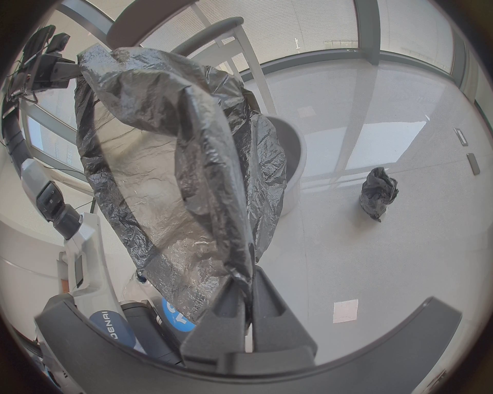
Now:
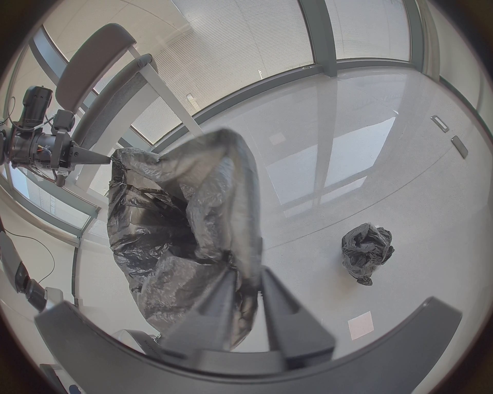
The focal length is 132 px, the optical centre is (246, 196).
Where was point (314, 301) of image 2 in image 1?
[334, 234]
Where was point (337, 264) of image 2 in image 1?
[355, 209]
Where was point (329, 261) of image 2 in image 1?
[349, 205]
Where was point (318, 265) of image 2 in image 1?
[341, 206]
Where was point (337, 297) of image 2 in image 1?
[352, 234]
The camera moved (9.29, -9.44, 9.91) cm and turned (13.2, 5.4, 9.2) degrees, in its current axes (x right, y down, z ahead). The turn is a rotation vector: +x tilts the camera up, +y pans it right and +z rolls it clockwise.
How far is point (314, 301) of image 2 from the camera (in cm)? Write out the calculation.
Match in image 1: (334, 234)
Lens distortion: too large to triangulate
Depth ≈ 23.6 cm
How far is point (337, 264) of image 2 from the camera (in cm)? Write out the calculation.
Match in image 1: (355, 209)
Lens distortion: too large to triangulate
Depth ≈ 25.3 cm
